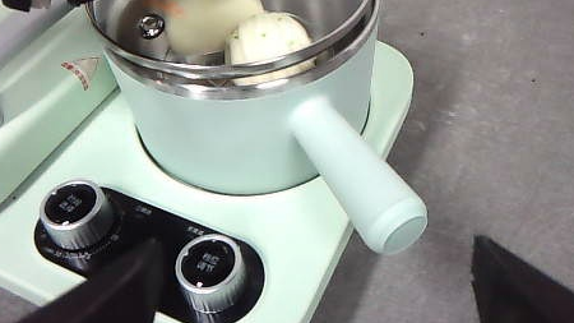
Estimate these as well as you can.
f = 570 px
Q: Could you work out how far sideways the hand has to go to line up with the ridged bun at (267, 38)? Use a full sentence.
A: The side-to-side move that centers the gripper on the ridged bun at (267, 38) is 0.03 metres to the left.
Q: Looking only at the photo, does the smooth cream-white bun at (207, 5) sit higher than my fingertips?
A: Yes.
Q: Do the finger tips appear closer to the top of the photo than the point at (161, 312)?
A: Yes.
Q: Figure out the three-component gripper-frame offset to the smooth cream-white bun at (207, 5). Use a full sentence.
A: I can touch the smooth cream-white bun at (207, 5) with my fingertips by moving 0.07 metres to the left, 0.01 metres up and 0.24 metres forward.
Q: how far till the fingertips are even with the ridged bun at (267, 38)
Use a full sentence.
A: The forward distance from the fingertips along the tool axis to the ridged bun at (267, 38) is 0.22 metres.
